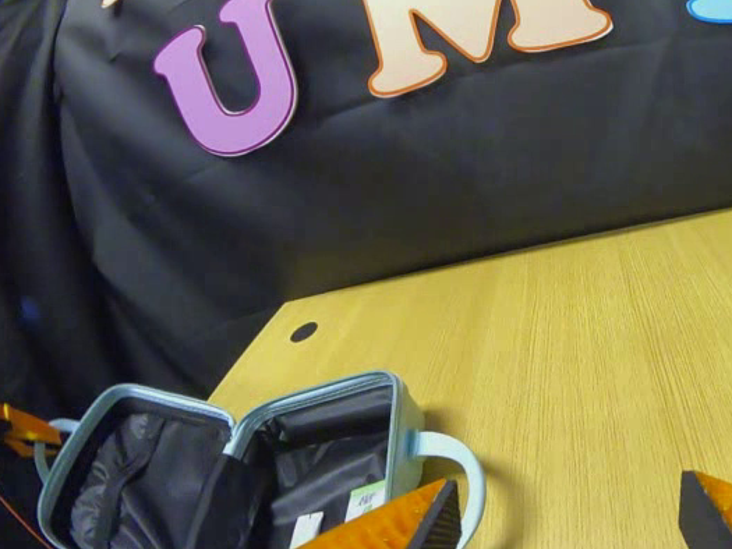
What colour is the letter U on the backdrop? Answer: Purple
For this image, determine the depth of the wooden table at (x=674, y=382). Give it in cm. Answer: 33.5 cm
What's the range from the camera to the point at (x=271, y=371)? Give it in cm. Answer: 74.2 cm
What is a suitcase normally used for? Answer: Carrying belongings when travelling
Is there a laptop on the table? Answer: No, there is no laptop on the table.
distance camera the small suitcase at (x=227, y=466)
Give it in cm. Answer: 42.6 cm
